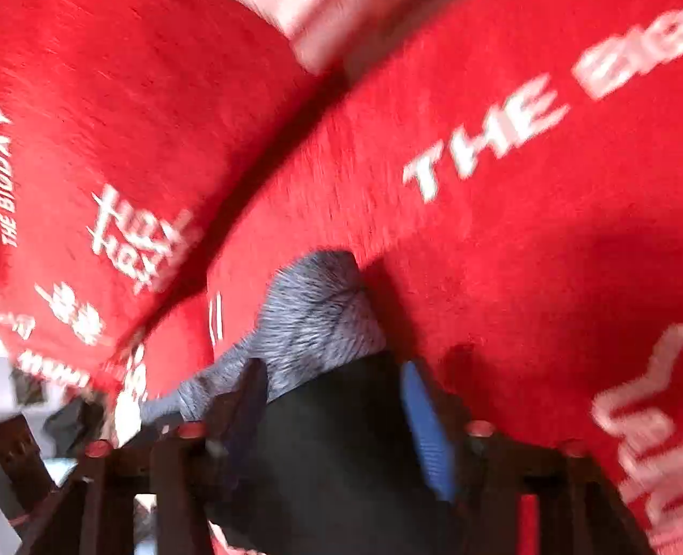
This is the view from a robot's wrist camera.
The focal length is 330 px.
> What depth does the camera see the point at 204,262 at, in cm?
The depth is 39.7 cm.
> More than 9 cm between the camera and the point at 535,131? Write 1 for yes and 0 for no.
1
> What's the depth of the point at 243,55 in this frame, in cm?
About 16.2 cm from the camera.
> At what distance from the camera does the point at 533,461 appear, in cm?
The point at 533,461 sits about 6.7 cm away.
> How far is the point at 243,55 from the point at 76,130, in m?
Around 0.167 m.
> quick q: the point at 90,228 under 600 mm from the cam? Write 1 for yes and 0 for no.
1
